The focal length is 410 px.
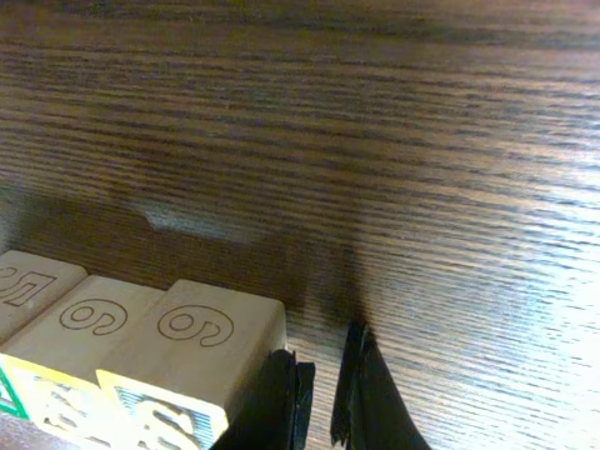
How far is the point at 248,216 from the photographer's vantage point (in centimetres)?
8.8

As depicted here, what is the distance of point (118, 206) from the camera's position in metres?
0.100

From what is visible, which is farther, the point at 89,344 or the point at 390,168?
the point at 89,344

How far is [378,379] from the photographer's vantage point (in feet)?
0.240

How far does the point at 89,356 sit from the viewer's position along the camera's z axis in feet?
0.296

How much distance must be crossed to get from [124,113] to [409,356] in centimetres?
8.3

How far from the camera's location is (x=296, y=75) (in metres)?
0.070

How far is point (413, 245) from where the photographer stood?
0.079m

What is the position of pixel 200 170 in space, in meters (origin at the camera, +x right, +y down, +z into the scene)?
(-0.021, -0.012, 0.086)

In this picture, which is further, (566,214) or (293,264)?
(293,264)

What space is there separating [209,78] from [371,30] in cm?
3.1

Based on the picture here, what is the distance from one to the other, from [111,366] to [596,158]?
94 mm

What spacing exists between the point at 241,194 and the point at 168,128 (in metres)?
0.020

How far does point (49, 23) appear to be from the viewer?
8.1 centimetres

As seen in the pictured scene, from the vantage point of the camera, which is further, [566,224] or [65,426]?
[65,426]

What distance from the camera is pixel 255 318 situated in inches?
3.63

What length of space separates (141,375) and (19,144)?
67mm

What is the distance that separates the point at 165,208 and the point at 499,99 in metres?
0.072

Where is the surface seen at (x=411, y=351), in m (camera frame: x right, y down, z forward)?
(0.025, 0.029, 0.092)

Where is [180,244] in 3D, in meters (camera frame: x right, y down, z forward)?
(-0.029, 0.005, 0.099)

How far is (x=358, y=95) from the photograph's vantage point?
0.069 m
